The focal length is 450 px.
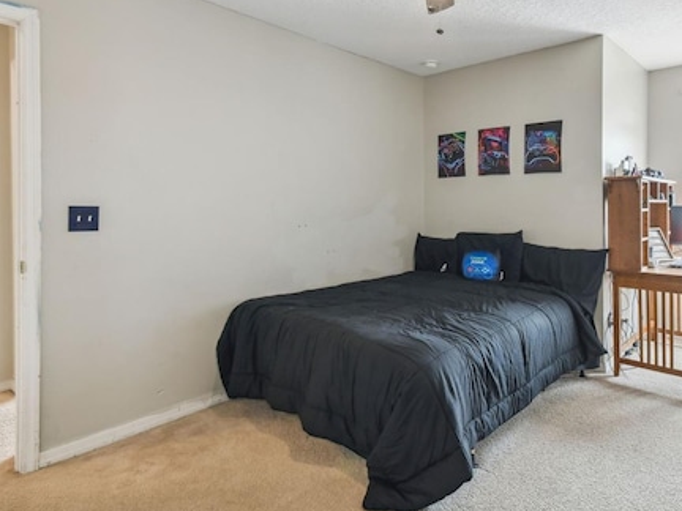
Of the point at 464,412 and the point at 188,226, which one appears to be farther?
the point at 188,226

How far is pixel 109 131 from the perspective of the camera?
2506mm

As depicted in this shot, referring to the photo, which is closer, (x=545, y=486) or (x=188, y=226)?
(x=545, y=486)

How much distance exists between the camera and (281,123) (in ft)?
10.6

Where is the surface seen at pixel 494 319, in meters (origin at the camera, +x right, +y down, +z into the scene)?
(0.88, 0.36, 2.48)

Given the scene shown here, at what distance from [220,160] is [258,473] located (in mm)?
1830

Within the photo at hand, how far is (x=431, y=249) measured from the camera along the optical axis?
13.5ft

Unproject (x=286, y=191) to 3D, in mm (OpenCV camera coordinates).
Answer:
(-380, -473, 3293)

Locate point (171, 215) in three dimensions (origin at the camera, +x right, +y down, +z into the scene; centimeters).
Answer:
(-99, -25, 277)

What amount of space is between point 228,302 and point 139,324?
53cm

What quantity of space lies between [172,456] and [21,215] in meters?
1.38

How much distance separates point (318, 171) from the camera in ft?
11.4

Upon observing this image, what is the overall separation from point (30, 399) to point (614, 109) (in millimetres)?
4157

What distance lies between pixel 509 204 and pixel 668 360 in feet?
5.67

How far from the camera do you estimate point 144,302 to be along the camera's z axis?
2.70 metres

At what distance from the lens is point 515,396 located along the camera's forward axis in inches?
92.6

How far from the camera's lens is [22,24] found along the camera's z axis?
2229 mm

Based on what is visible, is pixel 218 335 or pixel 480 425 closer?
pixel 480 425

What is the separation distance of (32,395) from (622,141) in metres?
4.24

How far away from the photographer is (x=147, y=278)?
2.70 meters

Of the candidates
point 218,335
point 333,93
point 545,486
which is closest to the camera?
point 545,486

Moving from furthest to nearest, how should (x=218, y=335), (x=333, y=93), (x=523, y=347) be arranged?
1. (x=333, y=93)
2. (x=218, y=335)
3. (x=523, y=347)

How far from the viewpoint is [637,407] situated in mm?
2624
